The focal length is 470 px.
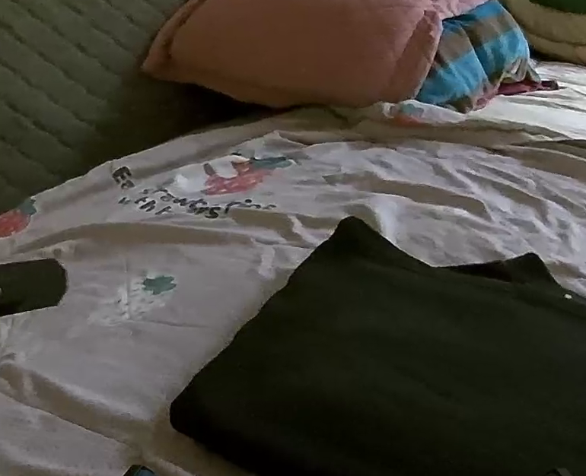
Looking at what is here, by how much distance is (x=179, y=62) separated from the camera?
0.744m

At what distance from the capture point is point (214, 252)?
0.418 meters

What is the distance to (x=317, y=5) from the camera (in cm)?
65.5

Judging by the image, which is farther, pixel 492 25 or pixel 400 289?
pixel 492 25

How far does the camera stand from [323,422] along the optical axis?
0.215m

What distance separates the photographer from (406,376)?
0.238 m

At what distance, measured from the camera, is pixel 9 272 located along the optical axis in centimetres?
14.7

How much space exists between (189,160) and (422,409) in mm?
489

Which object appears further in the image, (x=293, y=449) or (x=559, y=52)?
(x=559, y=52)

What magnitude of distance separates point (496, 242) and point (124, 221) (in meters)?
0.381

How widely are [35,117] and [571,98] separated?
3.474 feet

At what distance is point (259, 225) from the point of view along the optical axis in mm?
449

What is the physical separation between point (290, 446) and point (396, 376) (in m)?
0.071

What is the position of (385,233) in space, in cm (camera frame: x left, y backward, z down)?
(-8.2, -41.1, -0.5)

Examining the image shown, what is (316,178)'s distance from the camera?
53.1cm

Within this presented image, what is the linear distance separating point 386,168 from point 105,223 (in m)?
0.321

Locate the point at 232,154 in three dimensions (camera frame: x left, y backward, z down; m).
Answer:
(0.081, -0.619, -0.113)

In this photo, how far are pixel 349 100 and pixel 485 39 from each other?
0.302 meters

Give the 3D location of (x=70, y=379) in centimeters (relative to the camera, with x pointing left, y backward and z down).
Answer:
(15.7, -28.7, 8.9)

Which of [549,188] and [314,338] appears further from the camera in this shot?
[549,188]

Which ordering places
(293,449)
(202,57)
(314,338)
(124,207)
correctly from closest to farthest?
(293,449) < (314,338) < (124,207) < (202,57)

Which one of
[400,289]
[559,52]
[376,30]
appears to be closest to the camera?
[400,289]

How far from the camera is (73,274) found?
42.2cm
